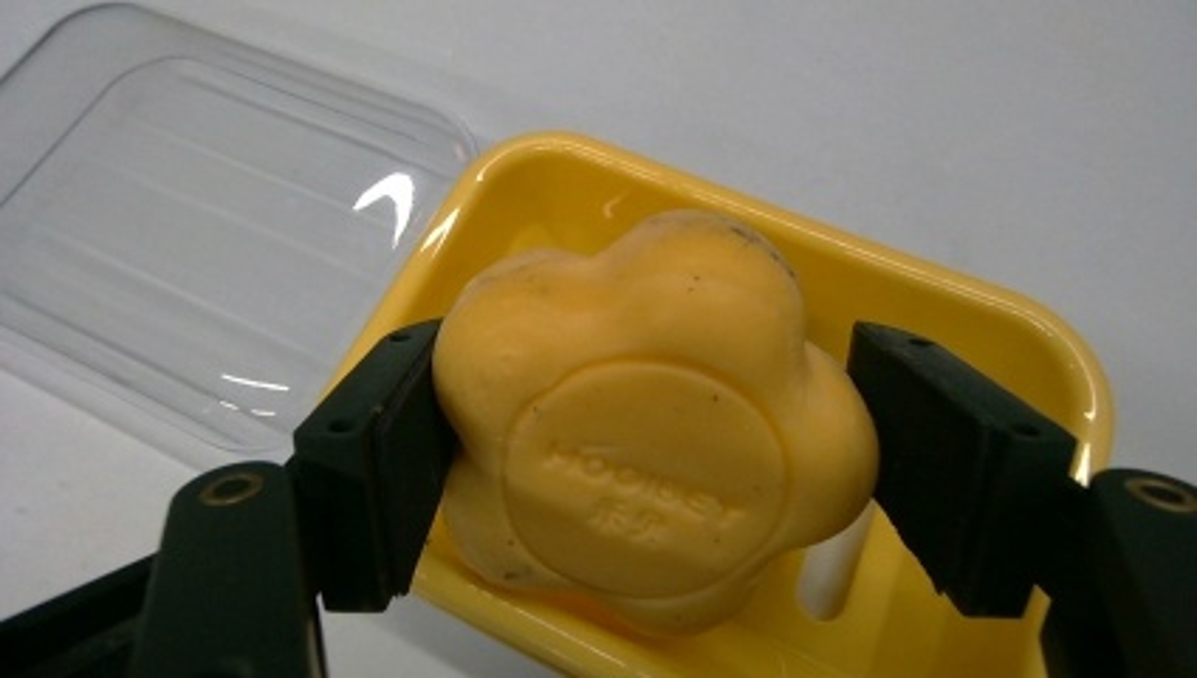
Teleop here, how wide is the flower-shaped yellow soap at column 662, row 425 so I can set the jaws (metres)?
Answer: 0.054m wide.
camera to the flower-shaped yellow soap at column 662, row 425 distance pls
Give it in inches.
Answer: It's roughly 2.8in from the lens.
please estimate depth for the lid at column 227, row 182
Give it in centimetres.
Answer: The depth is 17.1cm.
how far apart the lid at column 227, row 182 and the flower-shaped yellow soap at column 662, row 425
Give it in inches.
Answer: approx 6.3in
